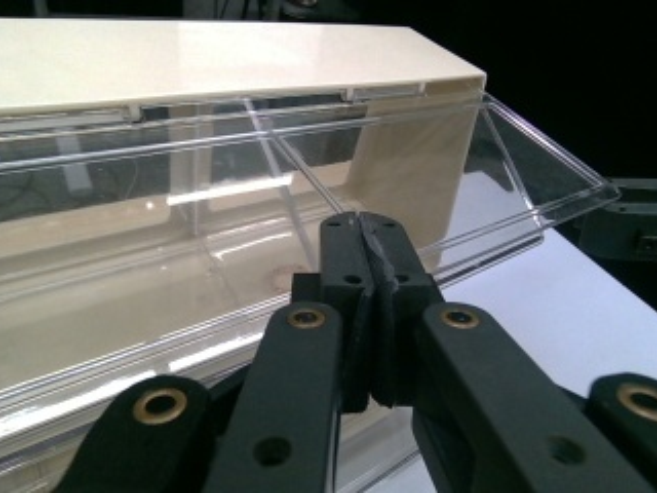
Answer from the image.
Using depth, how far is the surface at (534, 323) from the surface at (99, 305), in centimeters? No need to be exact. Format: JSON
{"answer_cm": 41}
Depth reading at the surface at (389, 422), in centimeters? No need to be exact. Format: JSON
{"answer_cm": 35}
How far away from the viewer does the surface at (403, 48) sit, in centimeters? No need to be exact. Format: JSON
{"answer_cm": 23}
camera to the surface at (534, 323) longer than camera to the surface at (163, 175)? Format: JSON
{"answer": true}
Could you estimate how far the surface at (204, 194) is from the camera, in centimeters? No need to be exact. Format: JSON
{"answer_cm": 26}
